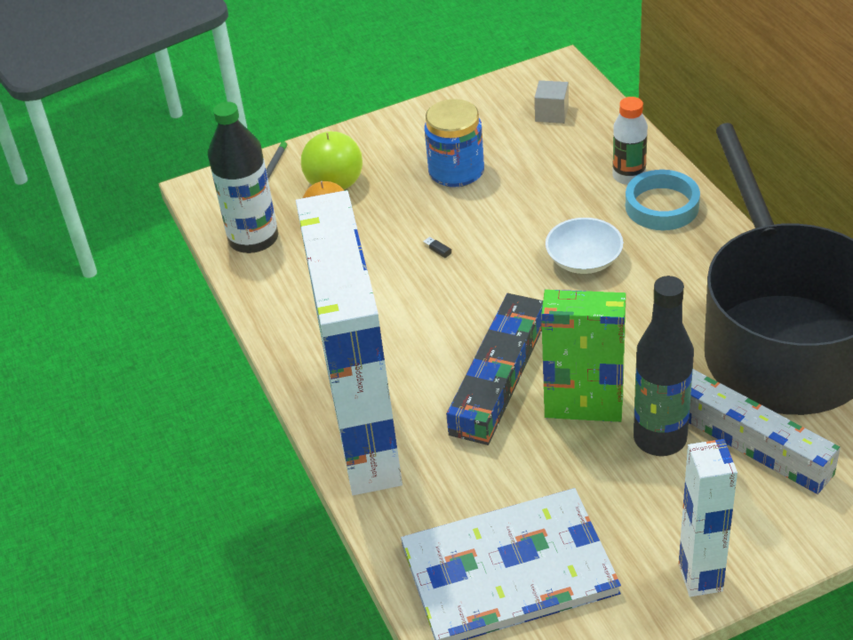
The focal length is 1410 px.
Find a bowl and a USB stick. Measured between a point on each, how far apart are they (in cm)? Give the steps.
Bowl: at (584, 244), depth ~ 181.2 cm
USB stick: at (438, 247), depth ~ 182.2 cm
Difference across the image ~ 18.8 cm
Depth difference = 182.2 - 181.2 = 1.0 cm
Straight-line distance = sqrt(difference across the image**2 + depth difference**2) = sqrt(18.8**2 + 1.0**2) = 18.8 cm
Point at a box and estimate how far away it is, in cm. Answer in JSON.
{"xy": [706, 516], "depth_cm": 133.5}
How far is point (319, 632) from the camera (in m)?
2.190
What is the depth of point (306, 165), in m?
1.894
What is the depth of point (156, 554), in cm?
232.3
